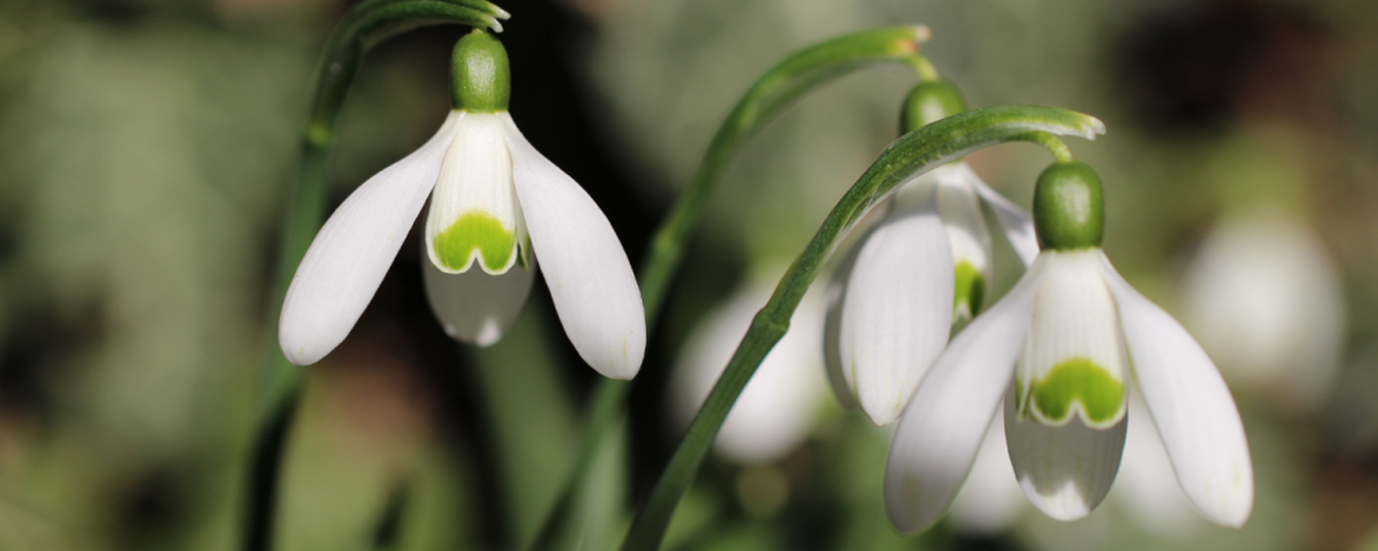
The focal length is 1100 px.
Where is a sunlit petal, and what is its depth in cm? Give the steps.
Pixel: (1187, 407)
Edge pixels: (1104, 258), (1242, 522)
Span in pixels = sqrt((1242 - 1104)**2 + (522 - 258)**2) = 298 px
Real span ~ 2.1 cm
Distance from the camera = focal length * real span / span in pixels = 1100 * 2.1 / 298 = 7.8 cm
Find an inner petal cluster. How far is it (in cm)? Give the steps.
Pixel: (1072, 349)
Edge pixels: (1065, 423), (1075, 252)
Span in pixels = sqrt((1075 - 1065)**2 + (423 - 252)**2) = 171 px
Real span ~ 1.3 cm
Distance from the camera = focal length * real span / span in pixels = 1100 * 1.3 / 171 = 8.4 cm
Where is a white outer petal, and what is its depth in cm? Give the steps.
Pixel: (954, 411)
Edge pixels: (896, 526), (1036, 262)
Span in pixels = sqrt((1036 - 896)**2 + (526 - 262)**2) = 299 px
Real span ~ 2.2 cm
Distance from the camera = focal length * real span / span in pixels = 1100 * 2.2 / 299 = 8.1 cm
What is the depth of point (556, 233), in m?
0.08
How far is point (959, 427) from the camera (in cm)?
7.9
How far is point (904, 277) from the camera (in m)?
0.09
